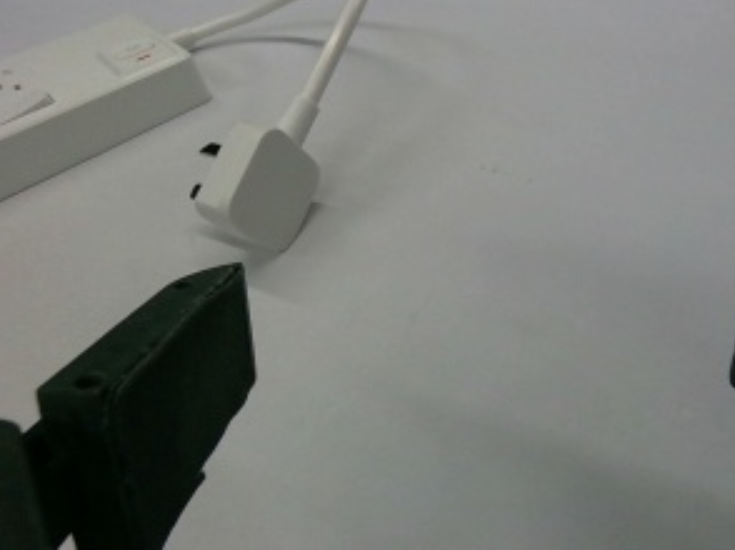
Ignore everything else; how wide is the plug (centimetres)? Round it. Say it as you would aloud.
Three centimetres

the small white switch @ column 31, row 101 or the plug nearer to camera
The plug

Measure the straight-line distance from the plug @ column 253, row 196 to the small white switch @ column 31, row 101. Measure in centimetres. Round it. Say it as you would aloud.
Fourteen centimetres

